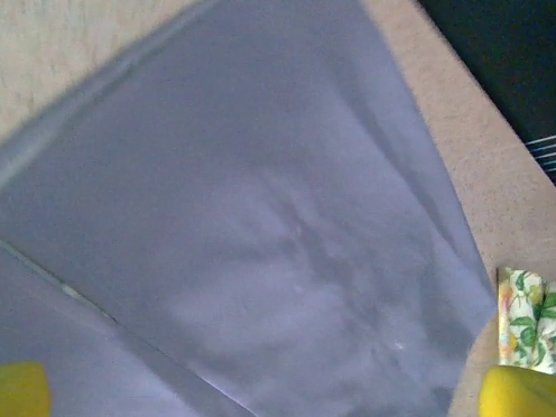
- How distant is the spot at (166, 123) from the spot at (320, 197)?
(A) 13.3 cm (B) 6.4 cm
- (A) 13.3 cm
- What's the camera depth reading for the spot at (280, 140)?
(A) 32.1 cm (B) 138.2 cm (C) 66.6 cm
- (A) 32.1 cm
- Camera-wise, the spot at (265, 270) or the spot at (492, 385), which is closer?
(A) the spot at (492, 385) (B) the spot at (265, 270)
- (A) the spot at (492, 385)
